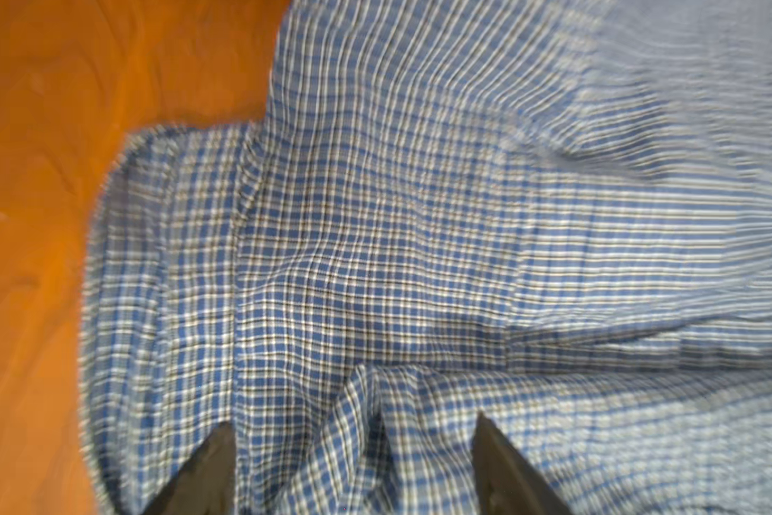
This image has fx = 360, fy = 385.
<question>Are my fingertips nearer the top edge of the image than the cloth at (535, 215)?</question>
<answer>No</answer>
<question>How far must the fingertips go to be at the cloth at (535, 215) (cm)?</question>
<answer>About 13.7 cm</answer>
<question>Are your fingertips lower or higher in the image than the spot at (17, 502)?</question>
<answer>Higher</answer>
